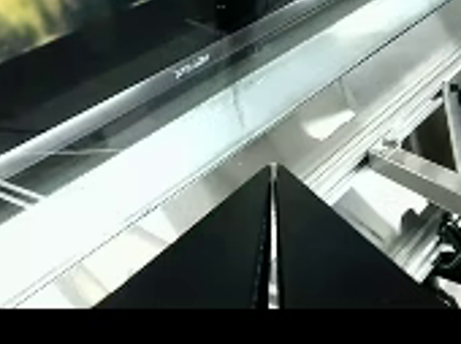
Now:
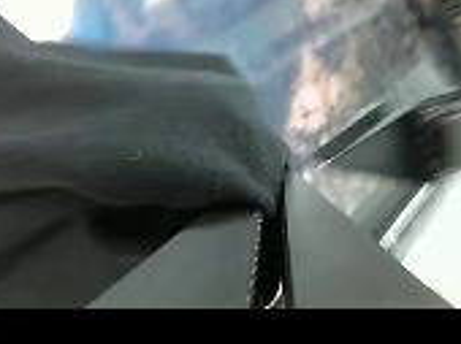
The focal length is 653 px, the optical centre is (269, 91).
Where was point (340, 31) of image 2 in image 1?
out of view
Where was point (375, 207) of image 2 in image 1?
out of view
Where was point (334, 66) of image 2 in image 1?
out of view
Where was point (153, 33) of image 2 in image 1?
out of view
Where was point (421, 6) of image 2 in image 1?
out of view
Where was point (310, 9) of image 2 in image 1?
out of view
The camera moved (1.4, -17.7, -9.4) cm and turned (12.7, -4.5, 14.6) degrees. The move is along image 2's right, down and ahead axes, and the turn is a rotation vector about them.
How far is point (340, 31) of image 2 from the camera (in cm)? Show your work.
Same point in image 1: out of view, so can't triangulate
Depth by eye ≈ 67.8 cm
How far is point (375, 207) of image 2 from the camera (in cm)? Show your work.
Same point in image 1: out of view, so can't triangulate
Depth by eye ≈ 66.0 cm
